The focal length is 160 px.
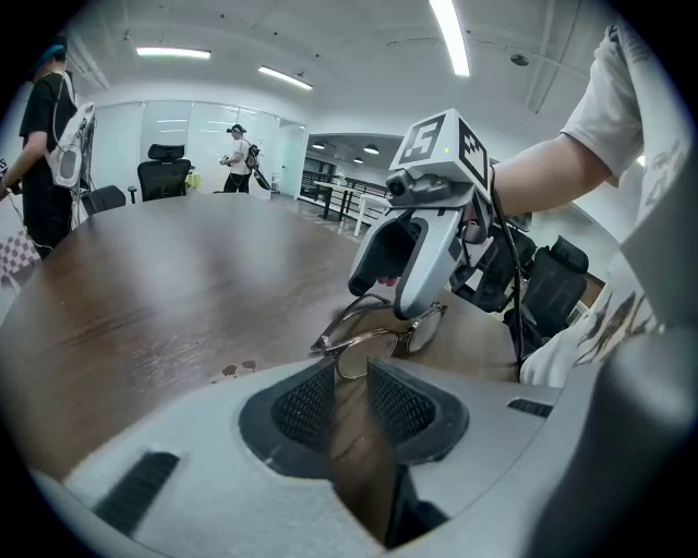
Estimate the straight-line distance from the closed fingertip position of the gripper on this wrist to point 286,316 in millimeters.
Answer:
94

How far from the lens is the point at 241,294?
0.572 feet

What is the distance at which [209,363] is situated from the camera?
9.9cm

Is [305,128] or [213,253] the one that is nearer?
[213,253]

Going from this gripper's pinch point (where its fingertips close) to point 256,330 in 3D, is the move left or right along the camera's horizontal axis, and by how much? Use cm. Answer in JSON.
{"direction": "left", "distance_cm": 9.6}

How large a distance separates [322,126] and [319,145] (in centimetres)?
66.8

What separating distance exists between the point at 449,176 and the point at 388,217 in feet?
0.240

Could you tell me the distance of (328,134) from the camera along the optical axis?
12.310 ft

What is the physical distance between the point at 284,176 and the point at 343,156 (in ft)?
6.554

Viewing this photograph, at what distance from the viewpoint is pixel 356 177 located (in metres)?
4.566

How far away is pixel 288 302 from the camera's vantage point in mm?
186

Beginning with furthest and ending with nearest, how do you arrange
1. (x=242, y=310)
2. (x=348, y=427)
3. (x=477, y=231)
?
(x=242, y=310), (x=477, y=231), (x=348, y=427)

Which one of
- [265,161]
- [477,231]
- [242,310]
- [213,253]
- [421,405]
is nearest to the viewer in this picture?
[421,405]

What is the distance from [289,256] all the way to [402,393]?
26.6 cm

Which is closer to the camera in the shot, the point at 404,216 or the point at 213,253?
the point at 404,216

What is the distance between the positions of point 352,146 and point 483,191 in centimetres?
559.6

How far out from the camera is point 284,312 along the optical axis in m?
0.172

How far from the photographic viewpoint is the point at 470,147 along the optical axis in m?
0.100

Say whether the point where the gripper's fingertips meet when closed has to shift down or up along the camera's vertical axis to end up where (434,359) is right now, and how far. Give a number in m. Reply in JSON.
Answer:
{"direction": "down", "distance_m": 0.048}

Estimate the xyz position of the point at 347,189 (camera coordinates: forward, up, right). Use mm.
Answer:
(3235, 1847, -23)

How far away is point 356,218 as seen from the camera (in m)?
3.892

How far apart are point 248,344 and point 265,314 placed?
0.041m

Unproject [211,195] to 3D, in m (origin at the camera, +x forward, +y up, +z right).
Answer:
(0.602, 0.386, -0.656)

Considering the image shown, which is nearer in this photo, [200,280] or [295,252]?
[200,280]

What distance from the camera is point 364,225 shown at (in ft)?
12.442

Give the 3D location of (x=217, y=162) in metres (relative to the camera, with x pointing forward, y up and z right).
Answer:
(2.689, 2.579, -2.971)

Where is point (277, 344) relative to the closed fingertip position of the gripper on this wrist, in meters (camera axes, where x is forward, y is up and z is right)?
(0.025, -0.009, -0.072)
